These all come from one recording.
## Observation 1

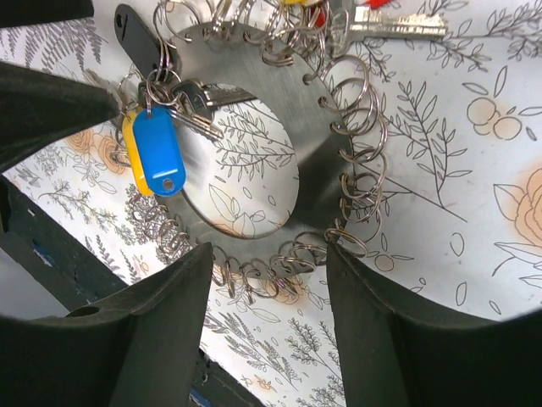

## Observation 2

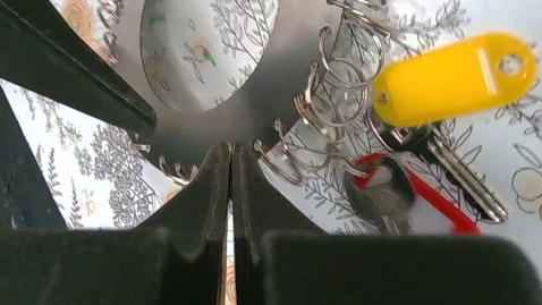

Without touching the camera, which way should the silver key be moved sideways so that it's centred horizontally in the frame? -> left
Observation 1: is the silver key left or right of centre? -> right
